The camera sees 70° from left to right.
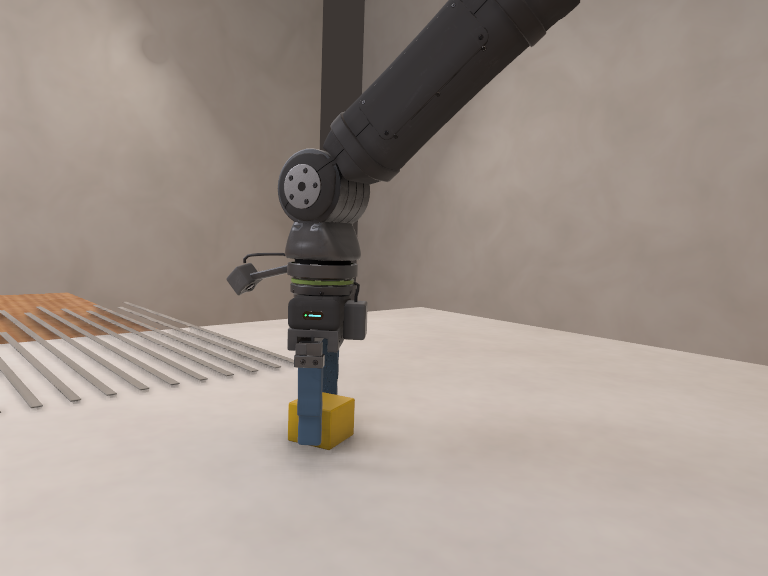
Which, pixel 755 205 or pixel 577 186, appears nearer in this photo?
pixel 755 205

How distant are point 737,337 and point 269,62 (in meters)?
3.340

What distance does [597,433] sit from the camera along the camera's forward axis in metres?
0.606

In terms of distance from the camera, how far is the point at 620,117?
296.3 cm

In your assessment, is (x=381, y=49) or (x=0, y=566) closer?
(x=0, y=566)

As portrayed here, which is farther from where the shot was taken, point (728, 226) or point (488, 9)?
point (728, 226)

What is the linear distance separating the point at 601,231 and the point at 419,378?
2.585 m

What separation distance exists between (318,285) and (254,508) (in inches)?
7.94

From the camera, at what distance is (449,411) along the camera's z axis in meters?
0.661

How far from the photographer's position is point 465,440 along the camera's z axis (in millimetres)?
569

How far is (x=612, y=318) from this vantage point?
3042 mm

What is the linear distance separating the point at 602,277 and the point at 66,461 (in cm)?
301.2

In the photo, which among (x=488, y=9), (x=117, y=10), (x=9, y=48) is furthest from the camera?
(x=117, y=10)

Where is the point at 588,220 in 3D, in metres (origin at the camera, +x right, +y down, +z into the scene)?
(1.173, -0.387, 3.121)

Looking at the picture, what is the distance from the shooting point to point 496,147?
3.558m

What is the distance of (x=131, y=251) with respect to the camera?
131.48 inches

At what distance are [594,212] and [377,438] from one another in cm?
286.0

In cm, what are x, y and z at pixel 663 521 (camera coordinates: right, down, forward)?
(21.5, 18.0, 41.8)

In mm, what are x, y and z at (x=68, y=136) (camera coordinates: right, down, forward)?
(-1768, -849, 3049)

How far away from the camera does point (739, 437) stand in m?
0.612

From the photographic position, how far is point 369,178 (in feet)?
1.654

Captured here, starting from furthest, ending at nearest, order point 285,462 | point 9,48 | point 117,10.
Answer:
1. point 117,10
2. point 9,48
3. point 285,462

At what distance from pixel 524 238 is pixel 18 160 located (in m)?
2.909
